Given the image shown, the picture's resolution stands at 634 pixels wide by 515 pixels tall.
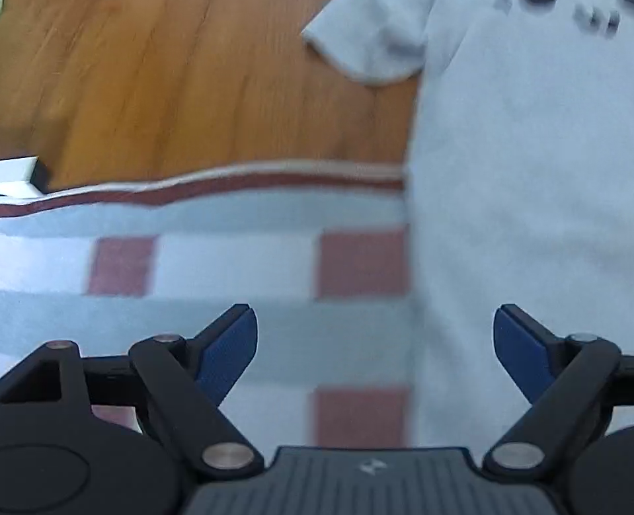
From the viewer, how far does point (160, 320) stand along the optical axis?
0.369 m

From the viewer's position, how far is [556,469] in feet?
0.203

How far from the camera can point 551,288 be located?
31.4 centimetres

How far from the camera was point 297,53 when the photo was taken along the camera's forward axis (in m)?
0.458

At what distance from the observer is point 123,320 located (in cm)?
37.5

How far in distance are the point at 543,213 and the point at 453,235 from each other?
0.233ft

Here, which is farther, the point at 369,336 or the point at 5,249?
the point at 5,249

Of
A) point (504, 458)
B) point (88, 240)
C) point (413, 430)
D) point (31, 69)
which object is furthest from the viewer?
point (31, 69)

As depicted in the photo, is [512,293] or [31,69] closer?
[512,293]

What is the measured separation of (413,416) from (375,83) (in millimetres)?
286

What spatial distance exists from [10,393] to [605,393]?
4.50 inches

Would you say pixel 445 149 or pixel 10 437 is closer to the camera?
pixel 10 437

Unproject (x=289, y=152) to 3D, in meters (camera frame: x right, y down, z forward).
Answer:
(-0.024, -0.088, 0.410)

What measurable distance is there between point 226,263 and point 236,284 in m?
0.020

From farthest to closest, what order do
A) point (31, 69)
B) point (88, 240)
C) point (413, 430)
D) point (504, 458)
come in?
point (31, 69)
point (88, 240)
point (413, 430)
point (504, 458)

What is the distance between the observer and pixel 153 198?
417 mm

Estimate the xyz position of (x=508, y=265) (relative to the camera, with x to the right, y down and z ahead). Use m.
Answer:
(0.133, 0.007, 0.328)

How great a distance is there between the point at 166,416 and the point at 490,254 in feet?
0.979

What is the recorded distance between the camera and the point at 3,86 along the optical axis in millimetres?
550

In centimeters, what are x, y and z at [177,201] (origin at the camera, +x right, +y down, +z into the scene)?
(-11.9, -4.6, 41.0)

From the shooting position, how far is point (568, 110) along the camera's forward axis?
1.210ft

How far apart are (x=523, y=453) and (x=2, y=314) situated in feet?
1.545

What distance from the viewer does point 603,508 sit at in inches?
1.94
